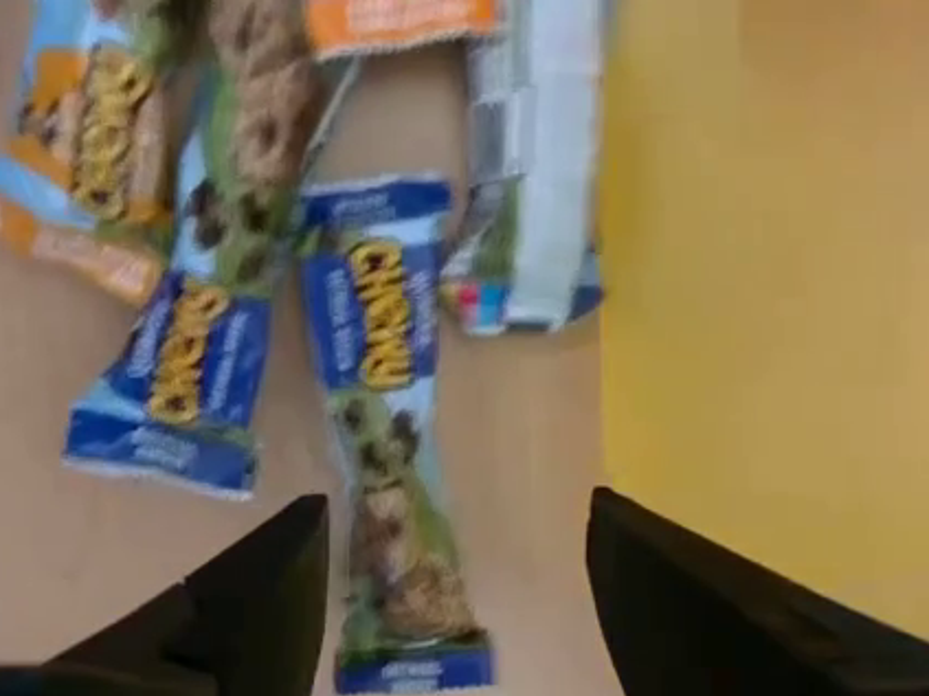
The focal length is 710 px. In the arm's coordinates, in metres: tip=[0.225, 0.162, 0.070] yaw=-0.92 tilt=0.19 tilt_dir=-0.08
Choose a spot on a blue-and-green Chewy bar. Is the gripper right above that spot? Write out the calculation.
Blue-and-green Chewy bar: pixel (396, 440)
Spot straight below the gripper: (403, 424)
Gap right in the image ≈ -0.002 m
Gap up in the image ≈ -0.003 m
Image right, in the arm's axes = (cos(yaw), sin(yaw)) = (cos(-0.92), sin(-0.92)) = (0.606, -0.796)
Image up, in the arm's axes = (-sin(yaw), cos(yaw)) = (0.796, 0.606)
Move = gap right · image right + gap up · image up = -0.002 · (0.606, -0.796) + (-0.003) · (0.796, 0.606) = (-0.004, 0.000) m
New position = tip + move = (0.225, 0.162) + (-0.004, 0.000) = (0.221, 0.162) m
Length of the move = √((-0.004)² + 0.000²) = 0.004 m
Lined up (within 0.02 m)? 0.004 < 0.02, so yes
